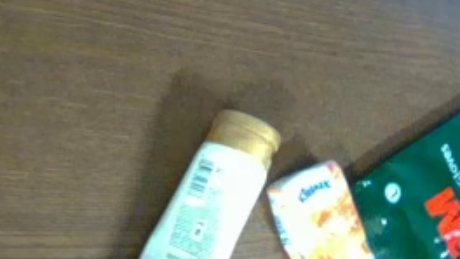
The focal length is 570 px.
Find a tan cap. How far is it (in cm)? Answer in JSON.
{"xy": [241, 132], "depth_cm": 37.1}
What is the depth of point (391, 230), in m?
0.43
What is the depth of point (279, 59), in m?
0.44
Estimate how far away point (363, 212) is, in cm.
43.0
